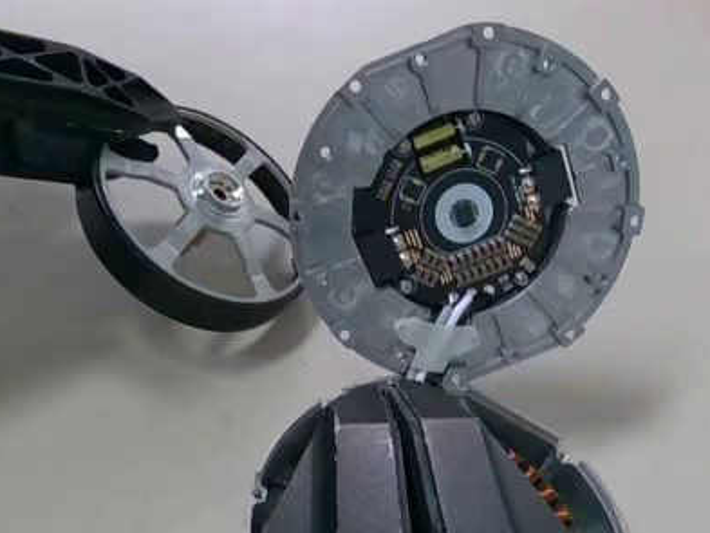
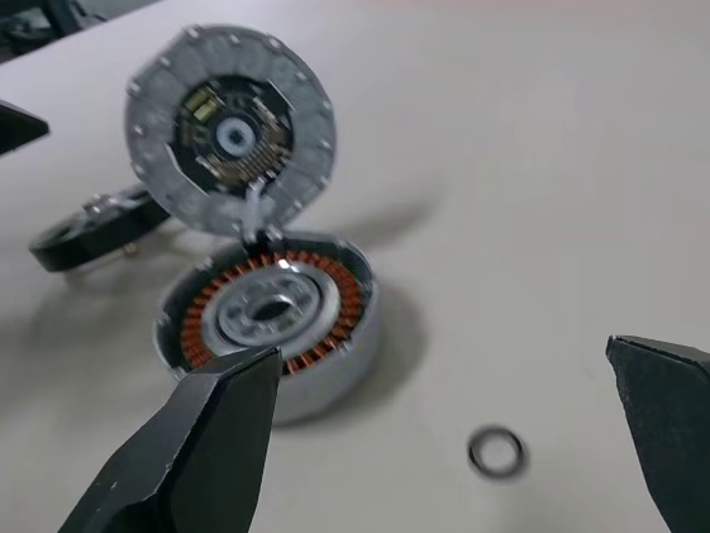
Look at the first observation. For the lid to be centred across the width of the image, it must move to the left.
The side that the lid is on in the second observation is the left.
